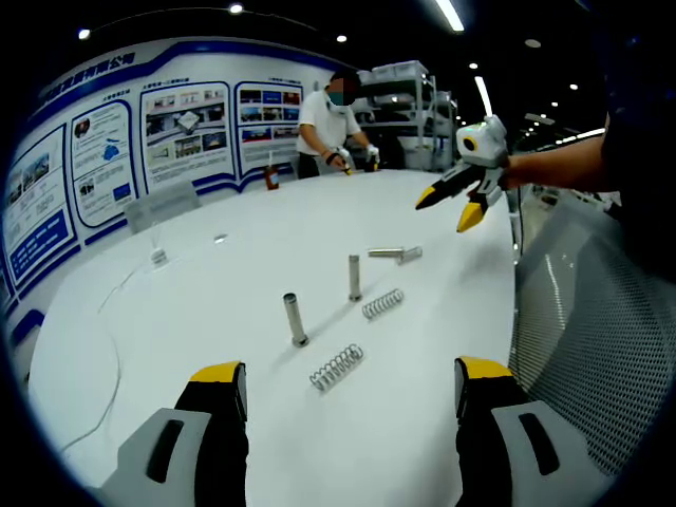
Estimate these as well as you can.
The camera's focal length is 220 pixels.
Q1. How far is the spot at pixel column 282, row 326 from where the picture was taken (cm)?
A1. About 23.2 centimeters from the camera.

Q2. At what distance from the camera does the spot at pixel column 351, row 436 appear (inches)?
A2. It's roughly 5.0 inches from the lens.

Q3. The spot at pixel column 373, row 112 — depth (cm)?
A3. Roughly 220.0 centimeters from the viewpoint.

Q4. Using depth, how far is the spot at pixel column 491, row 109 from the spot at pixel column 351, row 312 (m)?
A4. Just about 5.239 meters.

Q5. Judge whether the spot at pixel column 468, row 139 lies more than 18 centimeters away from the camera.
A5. Yes.

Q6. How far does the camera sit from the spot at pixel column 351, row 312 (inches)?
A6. Looks like 9.9 inches.

